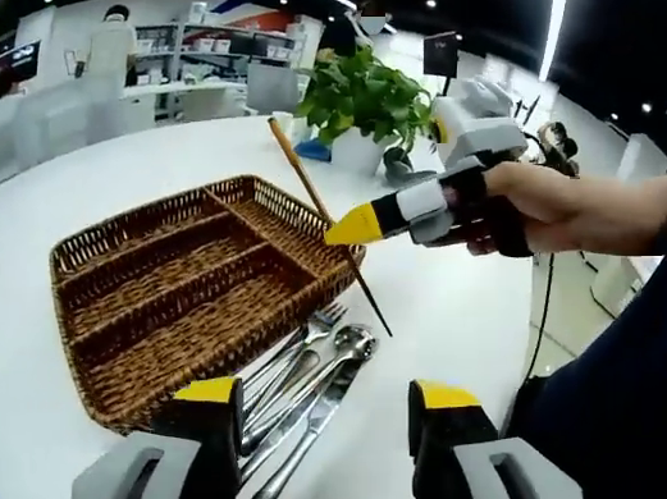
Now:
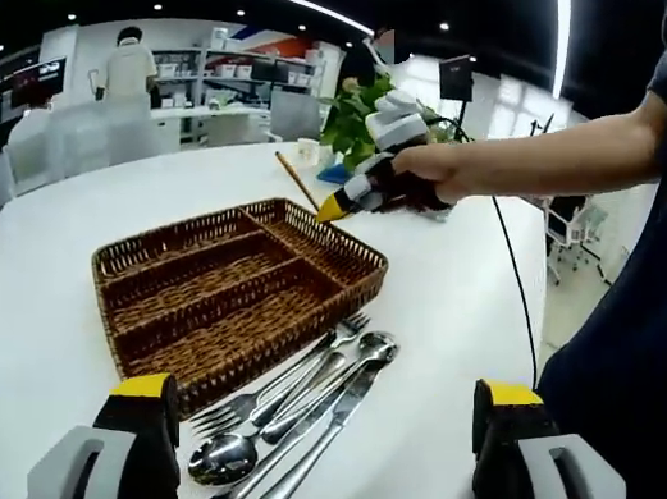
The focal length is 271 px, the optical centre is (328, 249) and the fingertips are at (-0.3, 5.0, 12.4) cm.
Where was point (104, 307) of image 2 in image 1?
[60, 311]
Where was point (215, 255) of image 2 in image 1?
[177, 242]
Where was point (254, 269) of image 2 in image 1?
[218, 256]
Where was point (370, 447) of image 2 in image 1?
[349, 456]
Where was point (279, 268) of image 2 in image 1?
[245, 255]
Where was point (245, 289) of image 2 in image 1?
[207, 282]
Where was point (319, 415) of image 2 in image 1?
[293, 422]
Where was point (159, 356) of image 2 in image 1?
[120, 361]
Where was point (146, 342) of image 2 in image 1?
[105, 347]
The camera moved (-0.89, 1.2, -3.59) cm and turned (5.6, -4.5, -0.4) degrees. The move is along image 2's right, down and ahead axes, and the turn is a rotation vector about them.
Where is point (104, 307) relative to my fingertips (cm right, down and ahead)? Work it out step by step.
Same point in image 1: (60, 311)
Lens distortion: too large to triangulate
Estimated depth ≈ 19.9 cm
Right of the camera ≈ -22.7 cm
Down from the camera ≈ 5.9 cm
From the fingertips = (right, down, depth) - fingertips = (-22.7, 5.9, 19.9) - (-0.3, 5.0, 12.4) = (-22.4, 0.9, 7.5) cm
Would the fingertips close on that exact spot? no
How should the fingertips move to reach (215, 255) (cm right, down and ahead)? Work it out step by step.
Same point in image 1: (177, 242)
Lens distortion: too large to triangulate
Estimated depth ≈ 34.2 cm
Right of the camera ≈ -15.2 cm
Down from the camera ≈ 0.7 cm
From the fingertips = (right, down, depth) - fingertips = (-15.2, 0.7, 34.2) - (-0.3, 5.0, 12.4) = (-14.9, -4.3, 21.8) cm
Would the fingertips close on that exact spot? no
